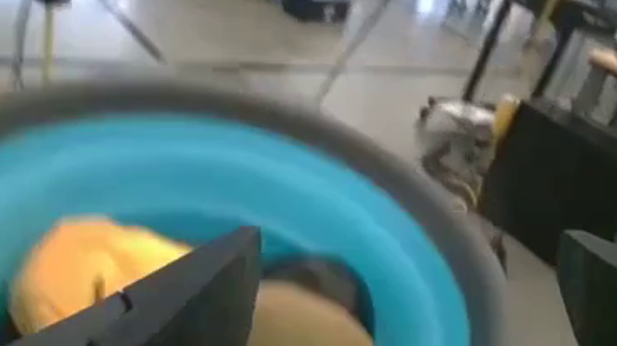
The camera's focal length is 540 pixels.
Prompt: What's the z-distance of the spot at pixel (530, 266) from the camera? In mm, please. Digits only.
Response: 2175

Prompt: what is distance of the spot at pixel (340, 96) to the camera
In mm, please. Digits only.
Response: 3085

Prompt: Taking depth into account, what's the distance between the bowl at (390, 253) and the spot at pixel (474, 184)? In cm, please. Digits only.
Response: 249.6

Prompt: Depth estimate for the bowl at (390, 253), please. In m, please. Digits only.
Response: 0.225

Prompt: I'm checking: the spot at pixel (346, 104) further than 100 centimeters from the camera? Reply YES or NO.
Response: YES.

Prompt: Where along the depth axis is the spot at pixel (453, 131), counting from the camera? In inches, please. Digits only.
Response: 117.9

